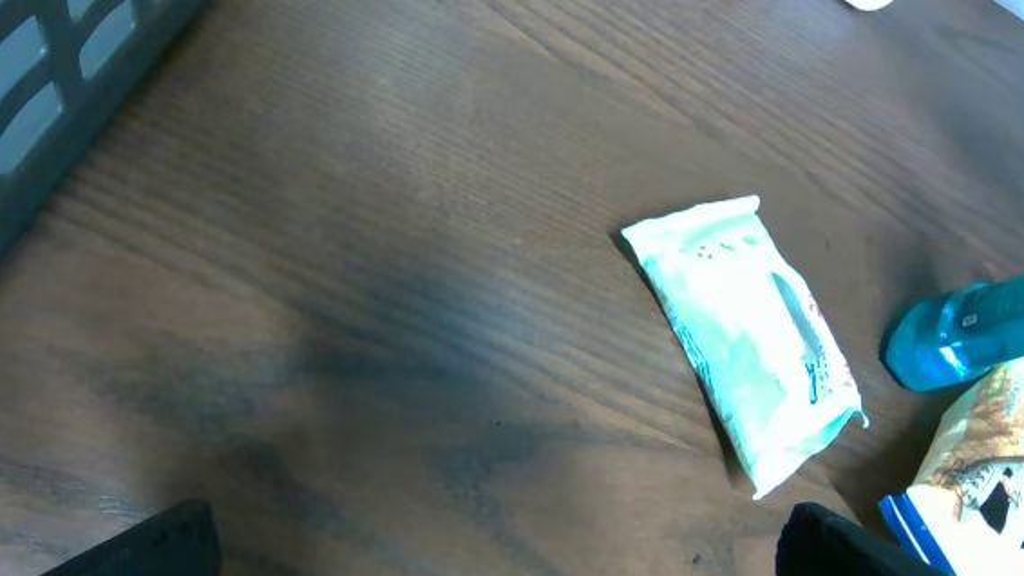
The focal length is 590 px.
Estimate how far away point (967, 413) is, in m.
0.280
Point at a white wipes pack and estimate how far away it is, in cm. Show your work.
Pixel: (737, 301)
Opposite edges: (689, 208), (812, 453)
Span in the image = √((812 − 689)² + (453 − 208)²) = 274 px
Physical span ≈ 11.5 cm
Depth = focal length × physical span / span in the image = 590 × 11.5 / 274 = 24.8 cm
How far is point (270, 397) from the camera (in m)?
0.188
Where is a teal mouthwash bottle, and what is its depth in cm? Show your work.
Pixel: (986, 325)
Opposite edges: (968, 286), (994, 363)
Span in the image = √((994 − 968)² + (363 − 286)²) = 81 px
Physical span ≈ 4.1 cm
Depth = focal length × physical span / span in the image = 590 × 4.1 / 81 = 29.9 cm
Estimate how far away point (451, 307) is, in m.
0.224
